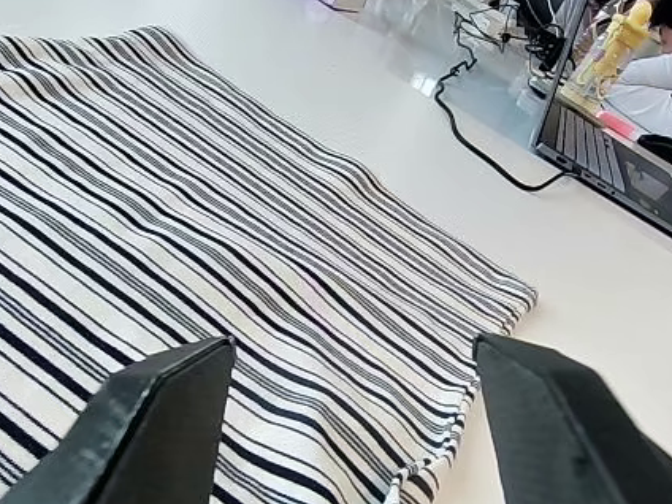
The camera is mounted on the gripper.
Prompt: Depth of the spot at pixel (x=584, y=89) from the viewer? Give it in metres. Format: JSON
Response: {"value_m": 0.985}

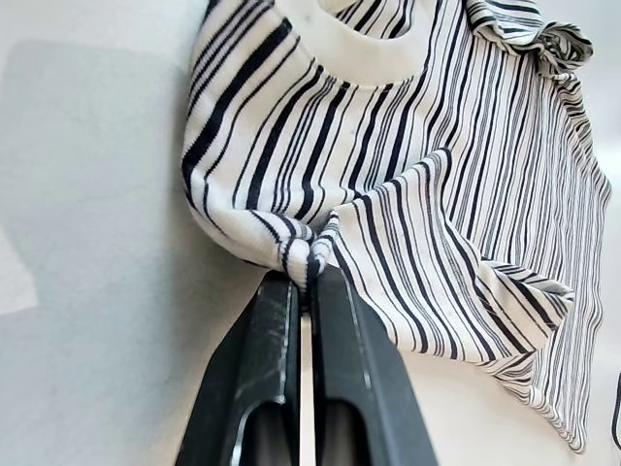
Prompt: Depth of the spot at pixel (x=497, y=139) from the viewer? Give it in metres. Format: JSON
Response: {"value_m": 0.200}

